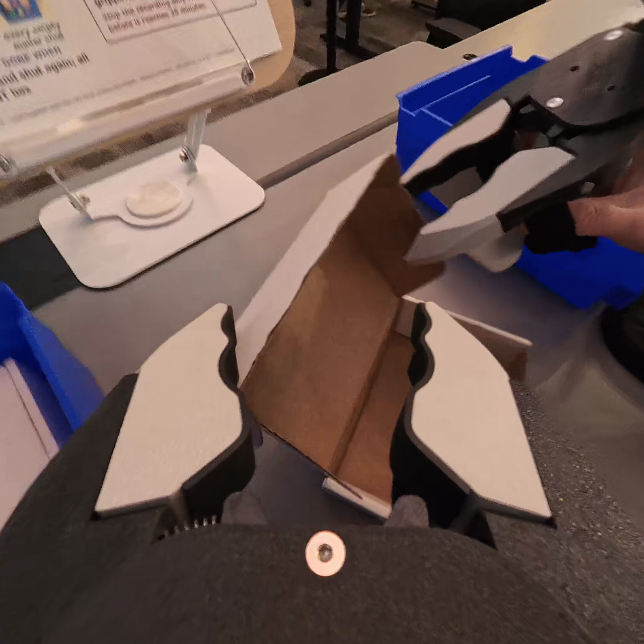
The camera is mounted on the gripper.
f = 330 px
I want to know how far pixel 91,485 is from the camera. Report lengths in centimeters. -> 6.2 centimeters.
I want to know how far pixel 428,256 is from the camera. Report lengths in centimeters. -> 19.1 centimeters.
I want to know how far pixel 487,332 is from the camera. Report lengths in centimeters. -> 25.5 centimeters.
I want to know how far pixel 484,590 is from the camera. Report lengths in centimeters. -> 4.5 centimeters.
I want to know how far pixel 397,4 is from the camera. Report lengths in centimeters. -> 270.3 centimeters.
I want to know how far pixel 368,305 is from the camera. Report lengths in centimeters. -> 24.2 centimeters.
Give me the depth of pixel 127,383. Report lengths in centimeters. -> 8.6 centimeters.
